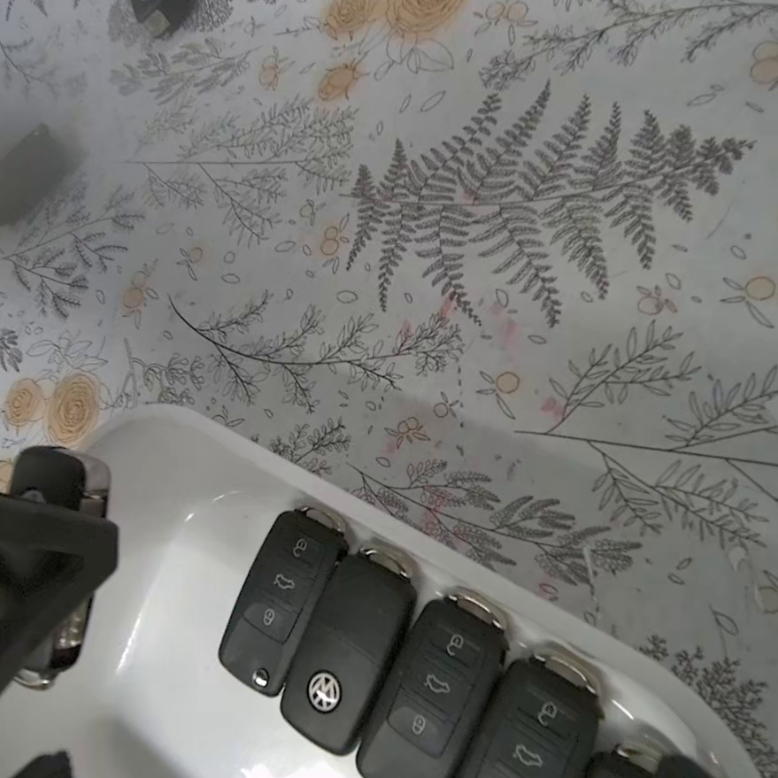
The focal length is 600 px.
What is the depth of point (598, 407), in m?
0.22
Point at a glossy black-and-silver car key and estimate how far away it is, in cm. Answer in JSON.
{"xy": [300, 554], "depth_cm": 23.0}
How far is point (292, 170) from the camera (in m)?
0.30
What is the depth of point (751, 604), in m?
0.19
